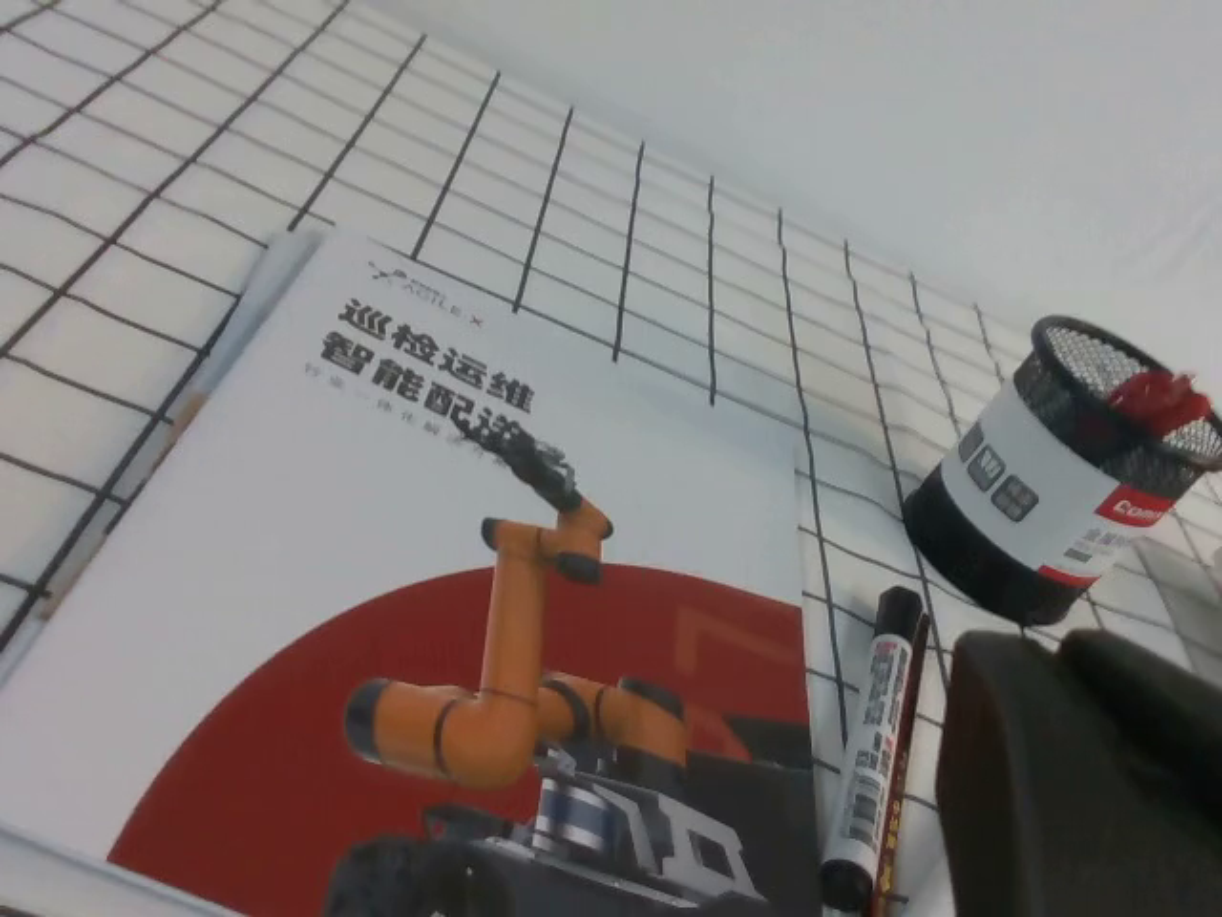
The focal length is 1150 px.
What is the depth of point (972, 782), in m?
0.10
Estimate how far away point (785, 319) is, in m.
0.61
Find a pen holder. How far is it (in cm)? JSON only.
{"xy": [1054, 478], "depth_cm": 44.6}
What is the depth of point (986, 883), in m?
0.10
